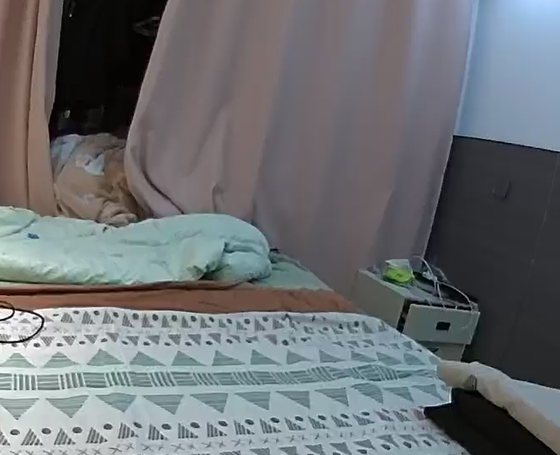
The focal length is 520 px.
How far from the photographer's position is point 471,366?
34.18 inches

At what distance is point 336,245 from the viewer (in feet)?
7.38

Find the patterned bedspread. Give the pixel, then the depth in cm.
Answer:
[69, 447], 59.4 cm

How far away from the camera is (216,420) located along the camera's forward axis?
0.76 metres

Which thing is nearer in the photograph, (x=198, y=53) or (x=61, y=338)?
(x=61, y=338)

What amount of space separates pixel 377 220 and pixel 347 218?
133 millimetres

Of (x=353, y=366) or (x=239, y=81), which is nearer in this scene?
(x=353, y=366)

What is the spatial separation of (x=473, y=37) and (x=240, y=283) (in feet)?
6.27

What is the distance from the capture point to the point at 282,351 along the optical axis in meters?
1.10

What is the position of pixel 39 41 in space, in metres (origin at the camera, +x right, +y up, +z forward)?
(-0.821, 0.712, 1.628)

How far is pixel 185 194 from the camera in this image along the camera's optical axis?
1941 mm

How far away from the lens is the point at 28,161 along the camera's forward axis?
5.705 feet

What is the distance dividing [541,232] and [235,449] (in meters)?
1.74

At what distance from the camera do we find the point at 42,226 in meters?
1.64

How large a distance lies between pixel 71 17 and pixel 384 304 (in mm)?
1802

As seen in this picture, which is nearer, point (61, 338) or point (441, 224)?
point (61, 338)

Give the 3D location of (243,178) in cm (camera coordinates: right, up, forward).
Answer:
(-14.1, 19.4, 203.2)

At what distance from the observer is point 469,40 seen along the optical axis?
2.39 m

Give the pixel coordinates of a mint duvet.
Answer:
(87, 245)
